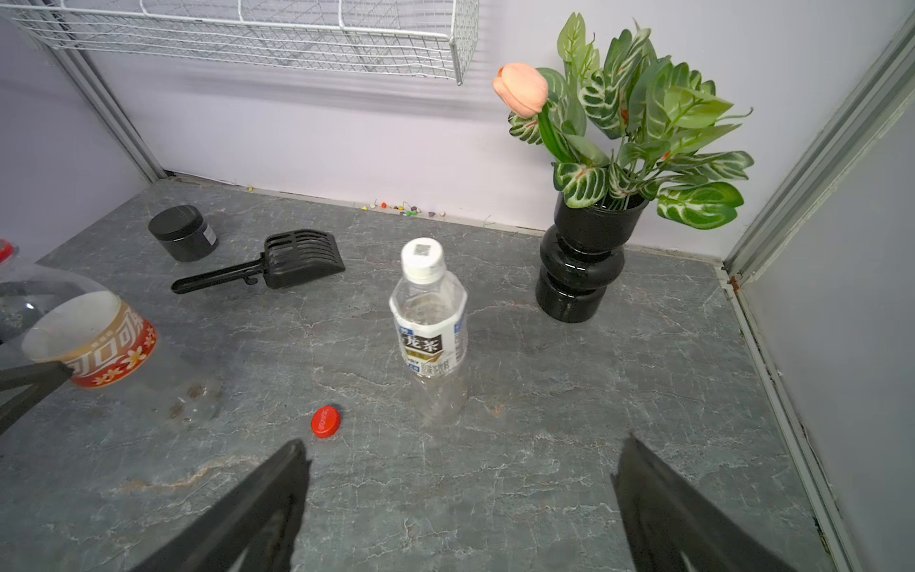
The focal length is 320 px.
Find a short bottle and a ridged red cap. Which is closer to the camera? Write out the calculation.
Short bottle: pixel (430, 327), depth ≈ 24.0 cm
Ridged red cap: pixel (327, 422), depth ≈ 35.2 cm
Compare the depths: 24.0 < 35.2
Answer: short bottle
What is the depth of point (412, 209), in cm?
63.6
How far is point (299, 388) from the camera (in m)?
0.389
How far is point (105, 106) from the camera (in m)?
0.612
